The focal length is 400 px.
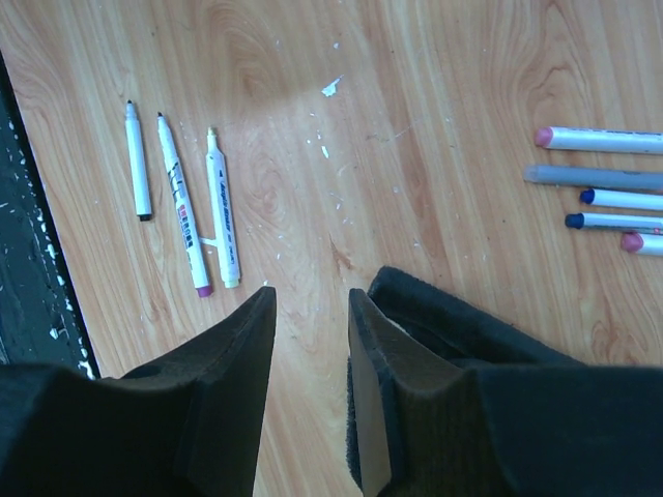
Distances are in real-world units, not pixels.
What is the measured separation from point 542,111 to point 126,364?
0.345m

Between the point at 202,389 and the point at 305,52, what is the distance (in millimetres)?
258

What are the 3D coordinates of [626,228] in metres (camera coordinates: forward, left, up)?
(0.252, -0.188, 0.011)

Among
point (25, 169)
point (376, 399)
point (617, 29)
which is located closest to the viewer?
point (376, 399)

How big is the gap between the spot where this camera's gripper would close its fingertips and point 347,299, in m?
0.136

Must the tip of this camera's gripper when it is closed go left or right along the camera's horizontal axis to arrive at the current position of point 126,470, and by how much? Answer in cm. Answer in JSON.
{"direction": "left", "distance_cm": 1.8}

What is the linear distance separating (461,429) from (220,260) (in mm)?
258

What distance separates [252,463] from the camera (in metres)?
0.107

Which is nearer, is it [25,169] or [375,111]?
[375,111]

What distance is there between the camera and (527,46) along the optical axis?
256mm

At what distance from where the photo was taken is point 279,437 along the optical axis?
29.7 centimetres

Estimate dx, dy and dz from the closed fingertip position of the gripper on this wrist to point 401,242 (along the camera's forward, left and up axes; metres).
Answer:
(0.126, -0.056, 0.022)

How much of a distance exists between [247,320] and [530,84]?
24.7cm

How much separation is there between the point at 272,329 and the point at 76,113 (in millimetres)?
255

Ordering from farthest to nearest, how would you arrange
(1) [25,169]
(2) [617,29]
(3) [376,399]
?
(1) [25,169] → (2) [617,29] → (3) [376,399]

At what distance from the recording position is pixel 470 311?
0.853 ft

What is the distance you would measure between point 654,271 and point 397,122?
0.636 ft

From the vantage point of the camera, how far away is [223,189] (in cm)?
27.7

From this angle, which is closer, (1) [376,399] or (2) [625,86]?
(1) [376,399]

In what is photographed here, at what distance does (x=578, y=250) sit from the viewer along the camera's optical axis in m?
0.264

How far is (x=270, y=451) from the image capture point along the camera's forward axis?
29.8 centimetres

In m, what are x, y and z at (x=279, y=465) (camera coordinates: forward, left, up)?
(0.299, 0.037, -0.164)

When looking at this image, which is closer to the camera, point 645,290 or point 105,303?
point 645,290

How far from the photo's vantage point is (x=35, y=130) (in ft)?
0.971

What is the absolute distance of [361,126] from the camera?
10.69 inches

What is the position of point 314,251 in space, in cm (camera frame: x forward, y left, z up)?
(28.2, 1.0, -0.4)

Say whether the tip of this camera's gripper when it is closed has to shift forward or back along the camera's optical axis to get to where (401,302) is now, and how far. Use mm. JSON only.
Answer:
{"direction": "forward", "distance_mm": 110}
